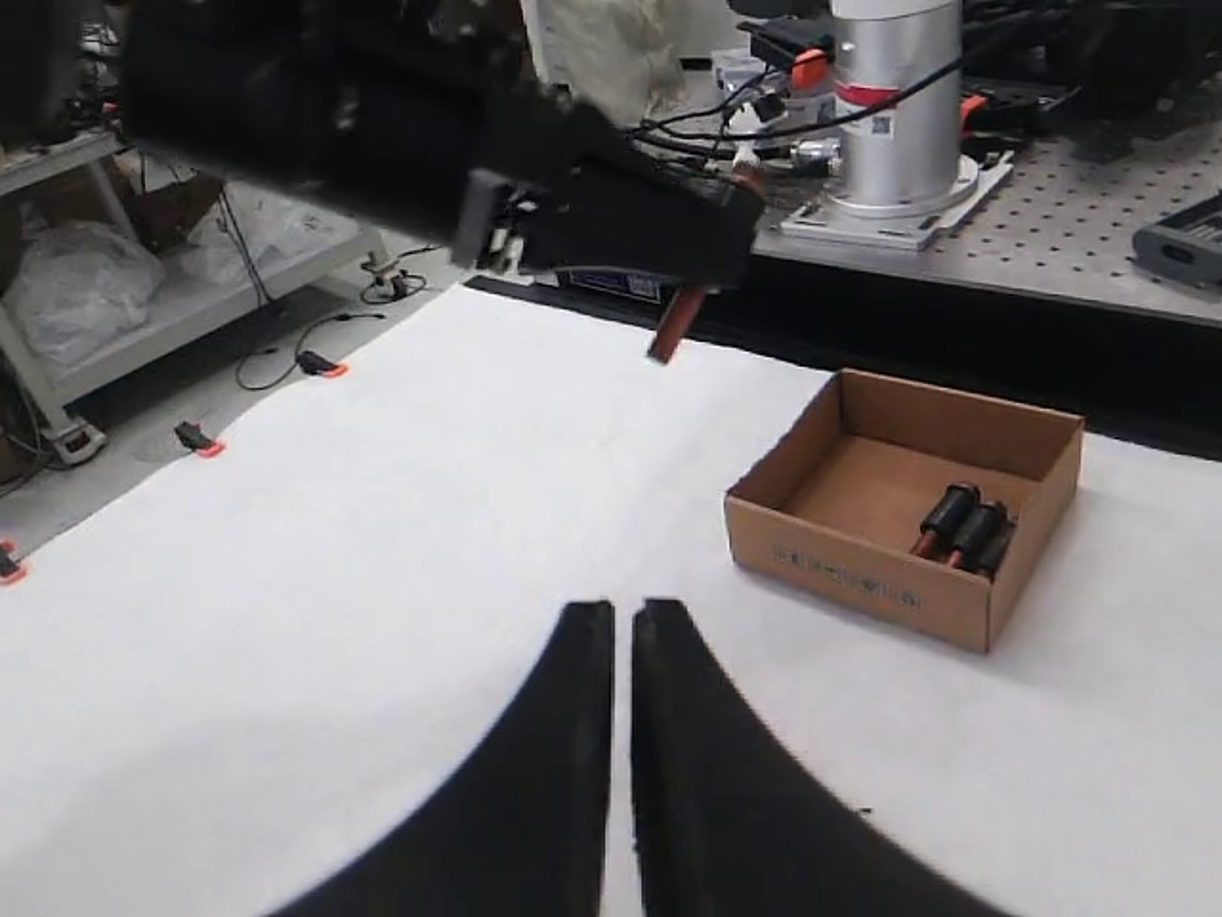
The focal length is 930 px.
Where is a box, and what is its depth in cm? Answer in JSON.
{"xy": [892, 472], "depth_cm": 58.2}
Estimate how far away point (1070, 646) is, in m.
0.46
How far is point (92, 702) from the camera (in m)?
0.56
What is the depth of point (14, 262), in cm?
244.6
